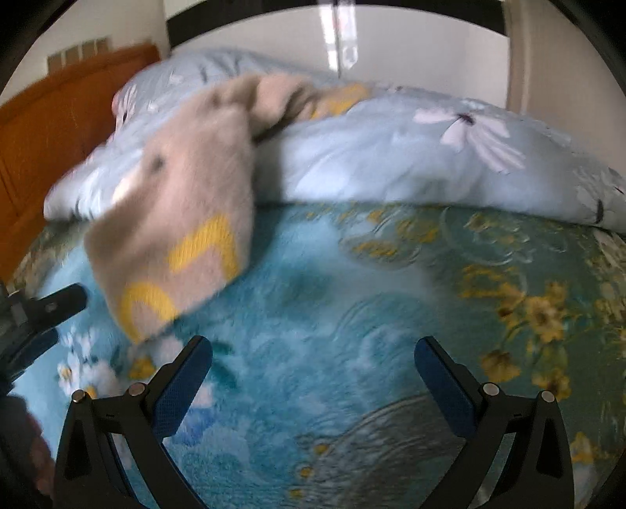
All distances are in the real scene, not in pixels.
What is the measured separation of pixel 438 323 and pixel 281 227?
159mm

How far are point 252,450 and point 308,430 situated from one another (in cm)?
3.4

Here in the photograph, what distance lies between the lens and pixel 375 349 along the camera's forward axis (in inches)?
5.31

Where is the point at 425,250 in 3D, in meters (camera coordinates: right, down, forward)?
(0.092, -0.015, 0.179)

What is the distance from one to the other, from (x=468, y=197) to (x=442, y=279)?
0.433 ft

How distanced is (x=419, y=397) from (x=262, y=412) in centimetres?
8.8

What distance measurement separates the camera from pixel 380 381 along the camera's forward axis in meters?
0.121

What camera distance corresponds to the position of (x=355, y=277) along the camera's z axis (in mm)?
173

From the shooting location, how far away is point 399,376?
0.397 feet

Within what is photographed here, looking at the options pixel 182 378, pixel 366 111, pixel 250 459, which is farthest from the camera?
pixel 366 111

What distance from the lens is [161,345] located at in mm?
153

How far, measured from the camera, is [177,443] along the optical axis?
4.06 inches

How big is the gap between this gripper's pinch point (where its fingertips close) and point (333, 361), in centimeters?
2.2

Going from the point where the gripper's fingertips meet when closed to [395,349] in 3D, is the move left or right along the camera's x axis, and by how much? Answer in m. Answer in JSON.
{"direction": "right", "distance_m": 0.049}

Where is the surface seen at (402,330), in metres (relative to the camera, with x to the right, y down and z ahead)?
(0.056, 0.038, 0.140)

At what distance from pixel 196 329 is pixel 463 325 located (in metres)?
0.187

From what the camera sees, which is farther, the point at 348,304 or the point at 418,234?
the point at 418,234

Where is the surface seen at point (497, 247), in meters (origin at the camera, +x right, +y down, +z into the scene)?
(0.167, -0.020, 0.169)

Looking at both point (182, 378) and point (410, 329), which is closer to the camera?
point (182, 378)

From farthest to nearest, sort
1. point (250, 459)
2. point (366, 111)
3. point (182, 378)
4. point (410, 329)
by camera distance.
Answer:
point (366, 111) → point (410, 329) → point (250, 459) → point (182, 378)

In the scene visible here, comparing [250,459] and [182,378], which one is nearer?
[182,378]

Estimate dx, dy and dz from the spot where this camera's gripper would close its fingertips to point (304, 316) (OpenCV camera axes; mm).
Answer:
(-6, -5, 28)

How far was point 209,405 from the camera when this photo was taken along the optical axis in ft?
0.398

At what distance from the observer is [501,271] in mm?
152

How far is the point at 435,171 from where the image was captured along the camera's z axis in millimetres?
216

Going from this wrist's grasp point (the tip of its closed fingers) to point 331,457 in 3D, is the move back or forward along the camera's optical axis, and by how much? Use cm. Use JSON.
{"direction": "back", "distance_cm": 3.3}

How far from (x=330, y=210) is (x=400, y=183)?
7.8cm
